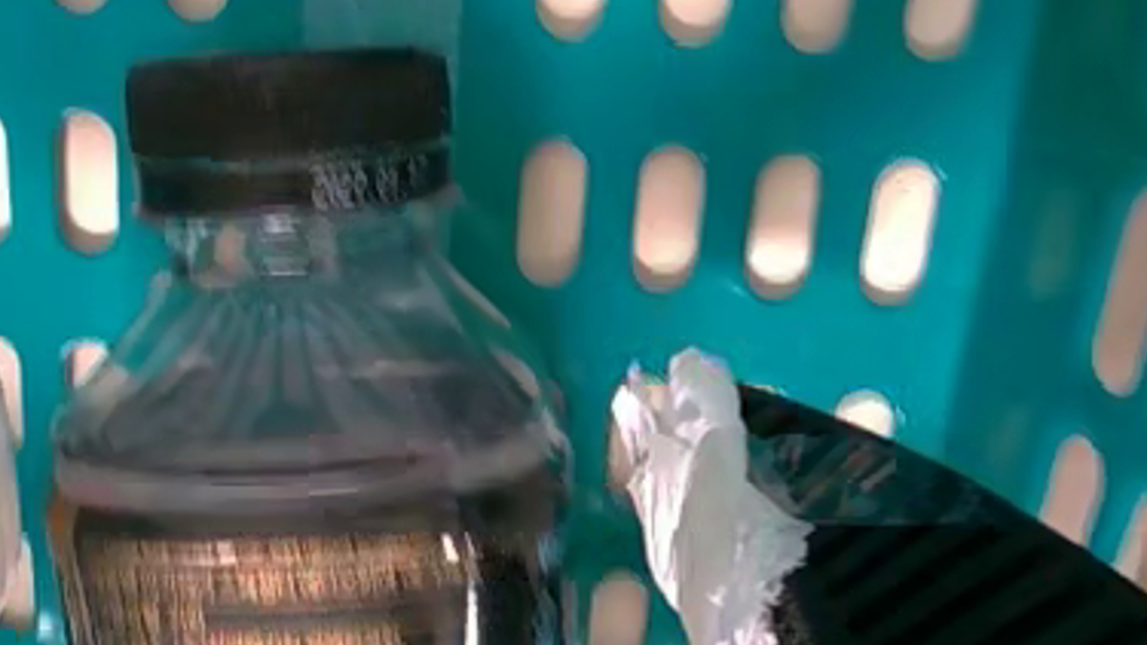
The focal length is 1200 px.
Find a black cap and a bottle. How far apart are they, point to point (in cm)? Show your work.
Black cap: pixel (246, 129), depth ≈ 13.0 cm
Bottle: pixel (307, 466), depth ≈ 12.7 cm
Gap in the image plane ≈ 3.7 cm
Depth gap = 13.0 - 12.7 = 0.3 cm
Straight-line distance = √(gap in the image plane² + depth gap²) = √(3.7² + 0.3²) = 3.7 cm
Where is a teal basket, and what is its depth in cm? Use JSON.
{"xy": [845, 99], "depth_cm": 18.0}
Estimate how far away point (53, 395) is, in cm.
20.5
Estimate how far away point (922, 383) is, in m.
0.196
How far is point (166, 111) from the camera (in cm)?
13.2
